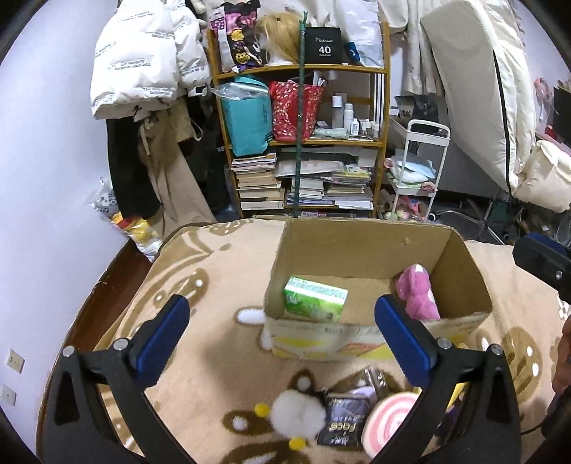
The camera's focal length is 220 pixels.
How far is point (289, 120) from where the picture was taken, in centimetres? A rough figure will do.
79 cm from the camera.
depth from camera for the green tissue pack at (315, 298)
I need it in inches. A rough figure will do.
Roughly 10 in from the viewpoint.
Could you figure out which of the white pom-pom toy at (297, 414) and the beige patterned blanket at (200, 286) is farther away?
I think the beige patterned blanket.
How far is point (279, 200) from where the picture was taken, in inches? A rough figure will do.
Approximately 41 in.
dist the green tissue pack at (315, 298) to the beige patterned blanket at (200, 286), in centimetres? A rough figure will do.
Around 20 cm, point to point.
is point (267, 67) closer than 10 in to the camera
No
